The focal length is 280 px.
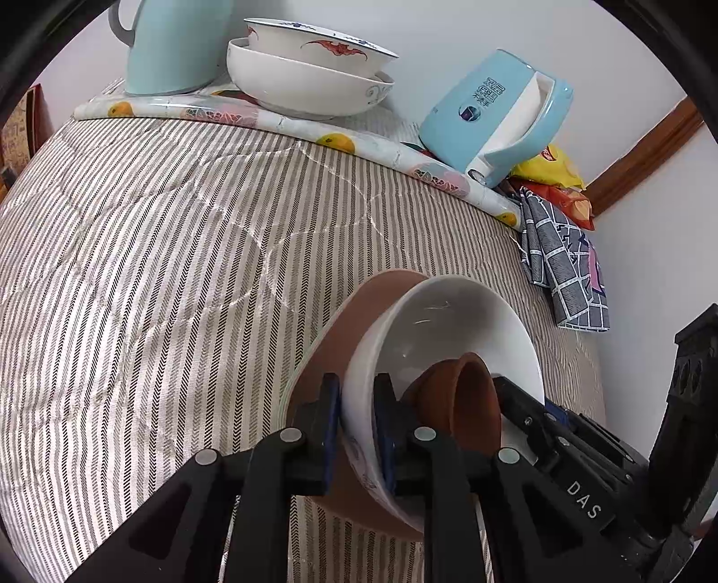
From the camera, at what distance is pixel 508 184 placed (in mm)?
358

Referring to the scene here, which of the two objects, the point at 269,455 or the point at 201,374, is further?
the point at 201,374

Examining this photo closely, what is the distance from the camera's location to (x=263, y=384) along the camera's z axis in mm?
144

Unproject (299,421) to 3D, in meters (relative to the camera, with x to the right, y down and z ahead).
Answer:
(-0.018, 0.036, 0.085)

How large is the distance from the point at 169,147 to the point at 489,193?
35.5cm

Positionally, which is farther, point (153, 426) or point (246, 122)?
point (246, 122)

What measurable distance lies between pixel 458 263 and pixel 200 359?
0.767ft

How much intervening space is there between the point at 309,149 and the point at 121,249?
189mm

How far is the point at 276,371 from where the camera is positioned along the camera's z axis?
0.15m

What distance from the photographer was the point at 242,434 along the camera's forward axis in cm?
12.8

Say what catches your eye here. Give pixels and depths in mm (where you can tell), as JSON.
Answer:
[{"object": "pale jug", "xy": [174, 45]}, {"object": "blue kettle", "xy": [488, 117], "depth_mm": 240}, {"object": "small brown bowl", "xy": [467, 399], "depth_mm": 127}, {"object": "white bowl", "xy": [448, 322], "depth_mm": 141}, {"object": "folded checked cloth", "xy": [566, 269], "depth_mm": 270}, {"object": "brown plate", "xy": [355, 314], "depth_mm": 128}]

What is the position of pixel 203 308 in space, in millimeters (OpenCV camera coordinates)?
(-88, -2, 145)

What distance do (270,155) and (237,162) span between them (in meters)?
0.03

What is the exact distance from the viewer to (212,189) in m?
0.17

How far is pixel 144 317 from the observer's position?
0.13 meters

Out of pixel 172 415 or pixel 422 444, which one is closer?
pixel 422 444

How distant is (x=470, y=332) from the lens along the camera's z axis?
14.5cm

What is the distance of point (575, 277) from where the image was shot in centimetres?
26.6
